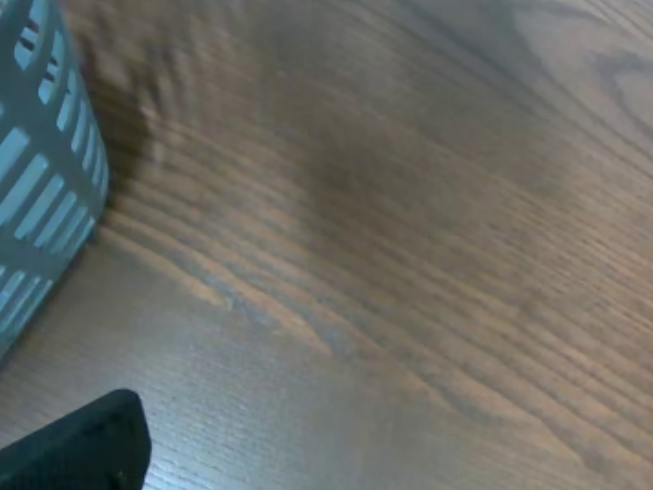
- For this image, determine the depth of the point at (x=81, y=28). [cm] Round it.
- The point at (x=81, y=28) sits about 35 centimeters away.
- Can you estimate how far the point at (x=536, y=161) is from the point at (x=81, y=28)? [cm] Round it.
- Roughly 28 centimeters in a straight line.
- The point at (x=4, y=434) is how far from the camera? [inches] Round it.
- Roughly 12 inches from the viewpoint.
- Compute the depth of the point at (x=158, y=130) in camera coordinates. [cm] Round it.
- Looks like 35 centimeters.
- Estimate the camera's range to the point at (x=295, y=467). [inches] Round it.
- Its depth is about 13 inches.
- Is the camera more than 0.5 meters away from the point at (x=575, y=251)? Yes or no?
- no
